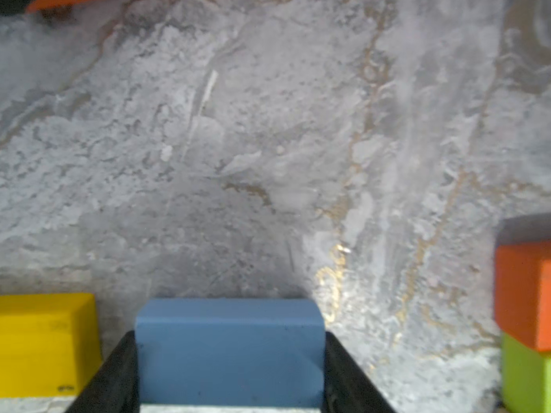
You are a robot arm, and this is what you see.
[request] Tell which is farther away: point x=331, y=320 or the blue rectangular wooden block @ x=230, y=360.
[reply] I think point x=331, y=320.
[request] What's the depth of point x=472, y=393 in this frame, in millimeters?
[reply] It's roughly 117 mm from the lens.
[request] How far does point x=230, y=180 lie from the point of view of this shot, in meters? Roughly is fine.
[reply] I'd say 0.09 m.
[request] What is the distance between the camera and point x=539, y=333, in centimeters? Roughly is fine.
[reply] I'd estimate 10 cm.
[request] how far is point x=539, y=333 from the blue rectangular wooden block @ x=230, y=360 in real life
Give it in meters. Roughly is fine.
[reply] I get 0.10 m.
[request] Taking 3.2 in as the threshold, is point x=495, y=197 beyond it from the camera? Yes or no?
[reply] Yes
